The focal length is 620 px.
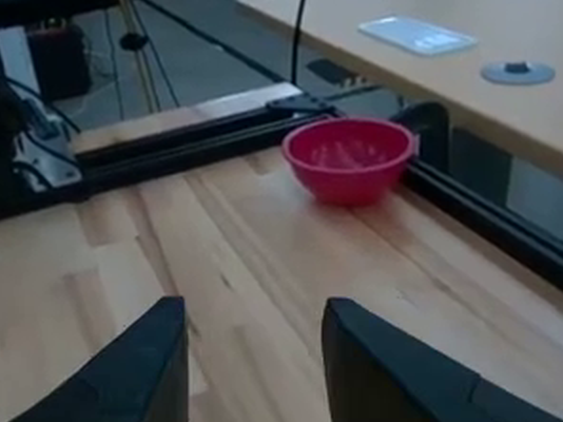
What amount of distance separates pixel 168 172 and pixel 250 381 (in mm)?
318

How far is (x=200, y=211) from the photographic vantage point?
58.0cm

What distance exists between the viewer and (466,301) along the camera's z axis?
450 mm

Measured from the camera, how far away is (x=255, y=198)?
0.595 metres

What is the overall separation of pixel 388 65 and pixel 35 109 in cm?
43.4

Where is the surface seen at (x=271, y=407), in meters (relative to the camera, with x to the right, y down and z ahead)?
(-0.008, 0.118, 0.372)

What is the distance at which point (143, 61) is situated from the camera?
145.0 centimetres

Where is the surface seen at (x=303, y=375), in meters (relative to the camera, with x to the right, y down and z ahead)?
(0.012, 0.104, 0.394)

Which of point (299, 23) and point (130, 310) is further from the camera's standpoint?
point (299, 23)

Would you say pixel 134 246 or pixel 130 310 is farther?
pixel 134 246

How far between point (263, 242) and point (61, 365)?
0.647 ft

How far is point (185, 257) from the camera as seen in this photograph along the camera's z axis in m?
0.518

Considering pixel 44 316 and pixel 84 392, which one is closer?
pixel 84 392

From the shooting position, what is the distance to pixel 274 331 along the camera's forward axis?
0.432 m

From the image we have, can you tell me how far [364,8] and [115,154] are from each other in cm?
56.7

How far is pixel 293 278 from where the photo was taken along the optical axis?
48.4cm

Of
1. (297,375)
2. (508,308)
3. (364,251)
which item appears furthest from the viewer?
(364,251)

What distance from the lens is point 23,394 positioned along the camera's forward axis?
0.387 m

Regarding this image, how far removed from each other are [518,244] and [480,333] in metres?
0.102

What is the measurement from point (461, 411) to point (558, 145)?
22.12 inches

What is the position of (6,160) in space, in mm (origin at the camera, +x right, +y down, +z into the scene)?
(-273, -50, 584)

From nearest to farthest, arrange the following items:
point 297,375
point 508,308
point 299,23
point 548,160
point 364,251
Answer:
1. point 297,375
2. point 508,308
3. point 364,251
4. point 548,160
5. point 299,23

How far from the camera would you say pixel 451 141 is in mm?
682
